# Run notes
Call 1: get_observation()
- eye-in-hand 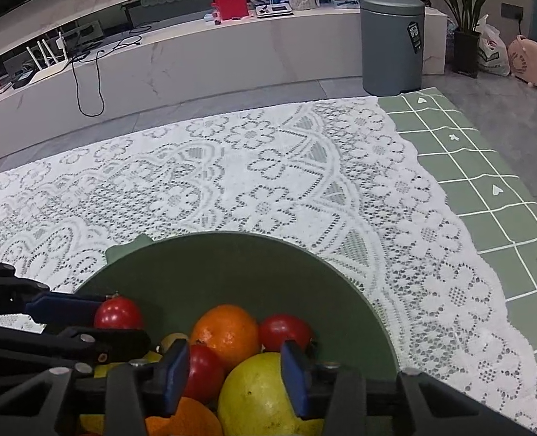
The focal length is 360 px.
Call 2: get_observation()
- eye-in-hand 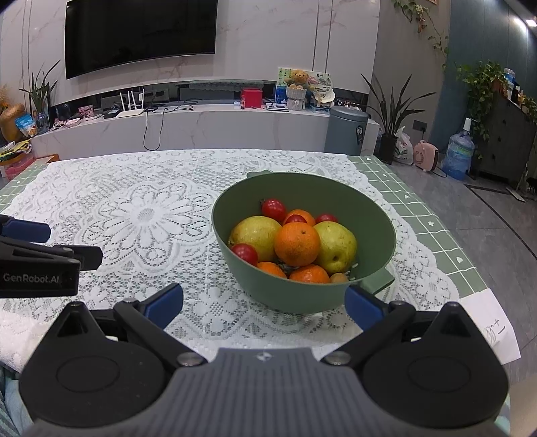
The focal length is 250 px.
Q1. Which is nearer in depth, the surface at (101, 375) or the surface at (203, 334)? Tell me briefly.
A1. That would be the surface at (101, 375).

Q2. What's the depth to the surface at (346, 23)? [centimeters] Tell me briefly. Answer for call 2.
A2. It's 134.5 cm away.

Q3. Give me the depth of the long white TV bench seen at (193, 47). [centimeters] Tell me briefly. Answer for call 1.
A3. 135.9 cm, roughly.

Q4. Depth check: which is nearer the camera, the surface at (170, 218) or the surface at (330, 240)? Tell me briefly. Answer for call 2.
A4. It looks like the surface at (330, 240) is nearer.

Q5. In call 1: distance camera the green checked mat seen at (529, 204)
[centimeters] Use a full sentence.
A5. The green checked mat seen at (529, 204) sits about 31.2 cm away.

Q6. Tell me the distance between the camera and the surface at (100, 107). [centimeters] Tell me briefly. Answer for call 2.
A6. 156.1 cm.

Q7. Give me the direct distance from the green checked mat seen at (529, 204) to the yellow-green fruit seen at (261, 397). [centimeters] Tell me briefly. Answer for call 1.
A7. 33.3 cm or so.

